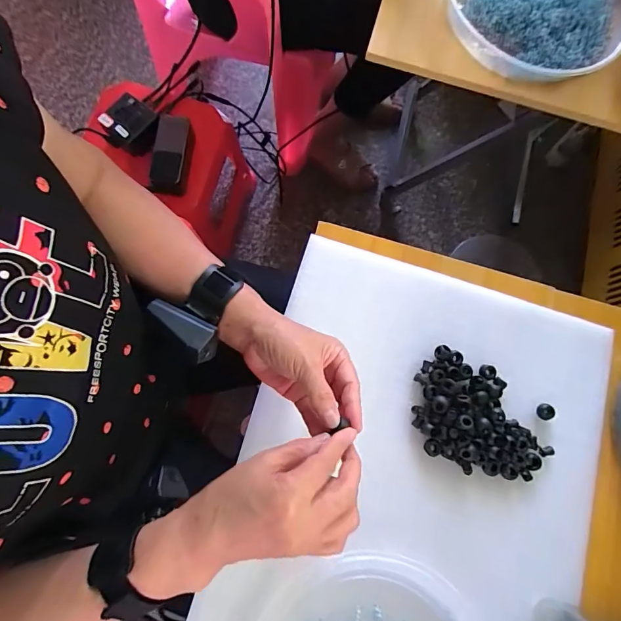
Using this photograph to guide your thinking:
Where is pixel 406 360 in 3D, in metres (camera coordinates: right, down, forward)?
(0.110, 0.057, 0.450)

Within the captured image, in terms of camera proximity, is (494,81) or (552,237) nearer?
(494,81)

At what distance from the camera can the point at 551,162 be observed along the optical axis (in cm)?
131.4

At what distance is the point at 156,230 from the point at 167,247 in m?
0.019

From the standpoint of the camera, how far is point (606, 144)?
1183mm

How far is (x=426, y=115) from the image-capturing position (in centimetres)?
139.5

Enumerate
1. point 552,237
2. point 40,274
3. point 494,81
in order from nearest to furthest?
1. point 40,274
2. point 494,81
3. point 552,237

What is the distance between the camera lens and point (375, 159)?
120.1cm

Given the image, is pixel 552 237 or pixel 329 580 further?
pixel 552 237

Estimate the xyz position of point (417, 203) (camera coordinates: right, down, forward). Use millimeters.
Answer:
(312, -312, 1142)

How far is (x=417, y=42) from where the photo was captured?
546 millimetres

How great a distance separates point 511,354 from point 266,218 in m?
0.782

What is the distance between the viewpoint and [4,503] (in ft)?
0.800

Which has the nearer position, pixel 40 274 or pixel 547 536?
pixel 40 274

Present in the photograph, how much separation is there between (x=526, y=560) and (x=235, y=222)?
98.3 cm

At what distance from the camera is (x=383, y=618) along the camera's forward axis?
0.389 meters

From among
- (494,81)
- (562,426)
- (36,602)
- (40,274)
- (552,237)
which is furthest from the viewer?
(552,237)

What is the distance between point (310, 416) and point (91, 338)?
0.199 metres

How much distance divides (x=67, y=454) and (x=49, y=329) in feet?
0.316

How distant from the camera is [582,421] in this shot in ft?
1.483

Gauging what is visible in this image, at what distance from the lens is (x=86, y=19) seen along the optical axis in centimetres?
69.2

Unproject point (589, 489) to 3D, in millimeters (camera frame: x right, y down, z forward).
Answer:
(319, 204, 445)

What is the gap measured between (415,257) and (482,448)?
0.230 m
